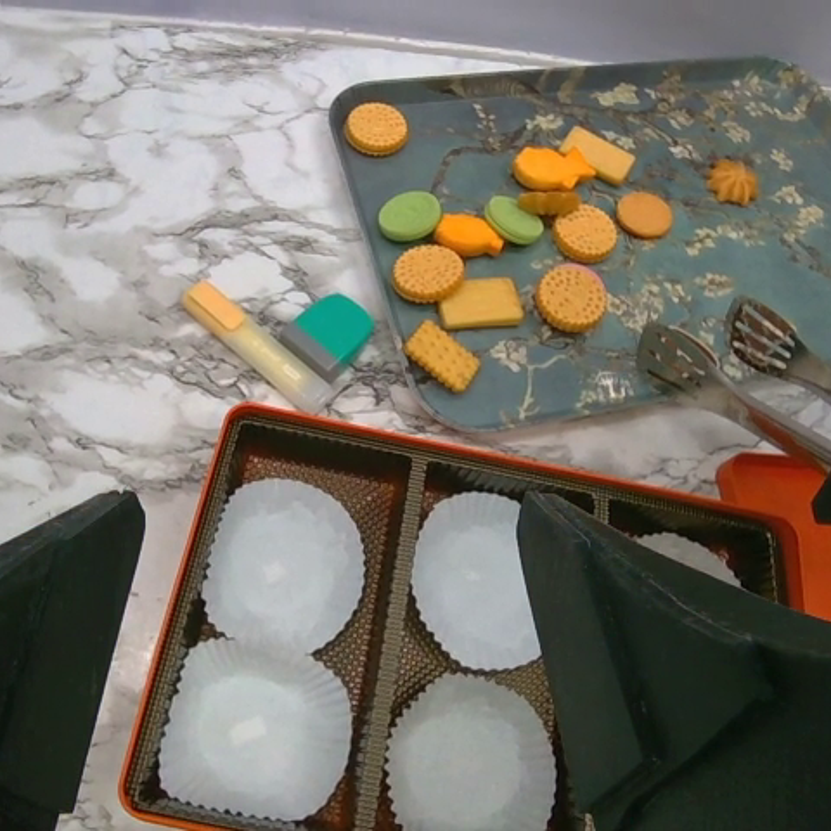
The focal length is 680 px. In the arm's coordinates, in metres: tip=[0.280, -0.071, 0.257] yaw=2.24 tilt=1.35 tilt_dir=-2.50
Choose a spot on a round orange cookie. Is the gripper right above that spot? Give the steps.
Round orange cookie: pixel (586, 234)
Going straight down, the gripper lands at: (295, 659)
Offset right in the image ≈ 0.199 m
Offset up in the image ≈ 0.293 m
Image right, in the arm's axes = (cos(yaw), sin(yaw)) = (cos(2.24), sin(2.24)) = (-0.620, 0.784)
Image up, in the arm's axes = (-sin(yaw), cos(yaw)) = (-0.784, -0.620)
Move = offset right · image right + offset up · image up = 0.199 · (-0.620, 0.784) + 0.293 · (-0.784, -0.620) = (-0.353, -0.026) m
Target = tip + move = (0.280, -0.071) + (-0.353, -0.026) = (-0.073, -0.097) m
Length of the move = √((-0.353)² + (-0.026)²) = 0.354 m
Lined up (within 0.02 m)? 0.354 ≥ 0.02, so no
